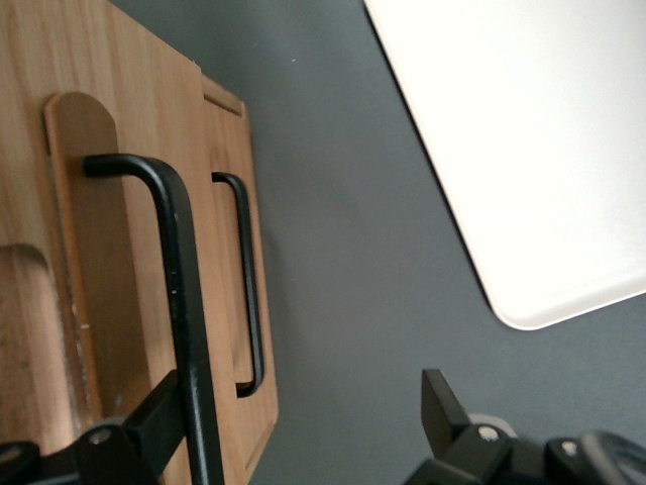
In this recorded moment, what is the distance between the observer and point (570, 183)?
0.363m

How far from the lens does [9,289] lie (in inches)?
4.86

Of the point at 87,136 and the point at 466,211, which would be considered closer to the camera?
the point at 87,136

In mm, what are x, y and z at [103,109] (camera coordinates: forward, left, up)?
(158, 92, 55)

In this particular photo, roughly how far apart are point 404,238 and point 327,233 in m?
0.079

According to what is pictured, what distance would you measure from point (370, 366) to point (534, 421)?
0.581ft

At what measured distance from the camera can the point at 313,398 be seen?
434 millimetres

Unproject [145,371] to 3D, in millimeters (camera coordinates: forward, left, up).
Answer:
(166, 78, -55)

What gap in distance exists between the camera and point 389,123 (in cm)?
38.2

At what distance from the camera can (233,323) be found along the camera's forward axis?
295mm

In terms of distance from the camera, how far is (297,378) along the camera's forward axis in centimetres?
43.3

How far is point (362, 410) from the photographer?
42.6cm

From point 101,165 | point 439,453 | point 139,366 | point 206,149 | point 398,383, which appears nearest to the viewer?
point 439,453

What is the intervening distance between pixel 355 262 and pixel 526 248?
0.549ft

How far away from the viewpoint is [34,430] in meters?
0.126

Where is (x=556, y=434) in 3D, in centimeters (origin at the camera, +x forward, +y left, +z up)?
(39.9, -23.7, -19.9)

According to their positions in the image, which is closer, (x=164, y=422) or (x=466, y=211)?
(x=164, y=422)

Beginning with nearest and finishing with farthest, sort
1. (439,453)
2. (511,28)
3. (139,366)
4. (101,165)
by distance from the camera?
(439,453) → (101,165) → (139,366) → (511,28)

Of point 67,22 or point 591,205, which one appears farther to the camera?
point 591,205

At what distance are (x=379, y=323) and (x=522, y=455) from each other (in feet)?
1.045

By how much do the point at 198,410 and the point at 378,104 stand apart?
32.9 cm

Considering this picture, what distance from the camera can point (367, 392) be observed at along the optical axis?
0.423 meters

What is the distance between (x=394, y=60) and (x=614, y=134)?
0.214m
